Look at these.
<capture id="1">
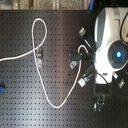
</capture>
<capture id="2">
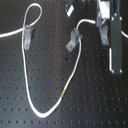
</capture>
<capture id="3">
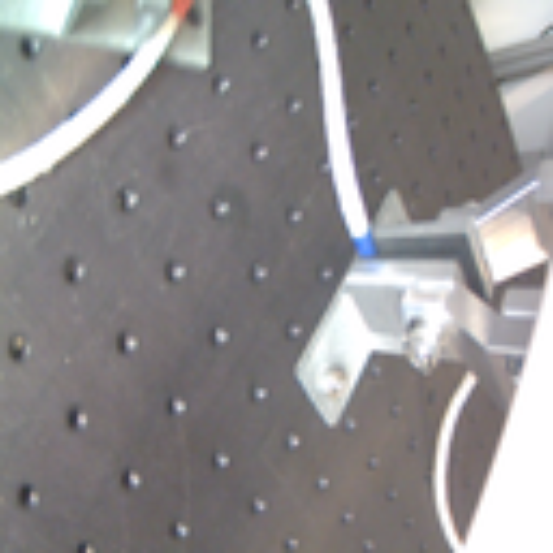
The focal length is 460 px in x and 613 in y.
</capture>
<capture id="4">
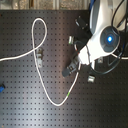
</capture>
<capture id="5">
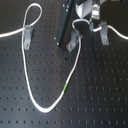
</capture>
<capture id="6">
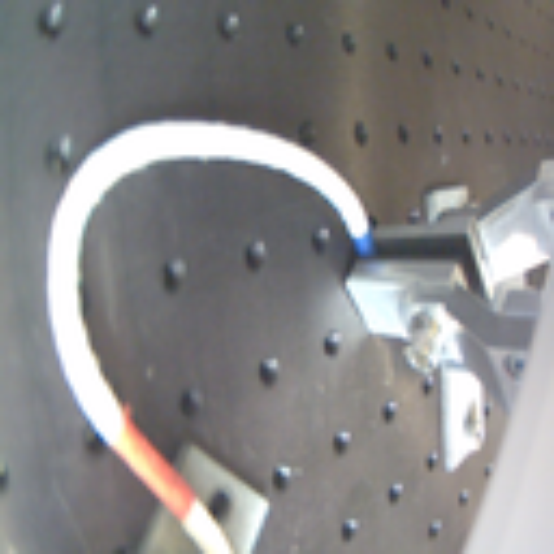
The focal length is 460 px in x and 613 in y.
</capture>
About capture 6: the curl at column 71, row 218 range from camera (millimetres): 90
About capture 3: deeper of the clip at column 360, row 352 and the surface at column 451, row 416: surface at column 451, row 416
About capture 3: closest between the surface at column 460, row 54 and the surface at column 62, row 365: surface at column 62, row 365
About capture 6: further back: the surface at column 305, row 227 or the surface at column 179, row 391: surface at column 305, row 227
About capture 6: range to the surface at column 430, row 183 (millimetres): 178
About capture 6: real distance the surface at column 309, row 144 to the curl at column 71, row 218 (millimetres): 75
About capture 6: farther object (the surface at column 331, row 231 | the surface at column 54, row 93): surface at column 331, row 231
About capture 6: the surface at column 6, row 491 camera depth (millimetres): 85
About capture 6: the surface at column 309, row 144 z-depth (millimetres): 139
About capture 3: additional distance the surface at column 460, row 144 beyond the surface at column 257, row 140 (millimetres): 106
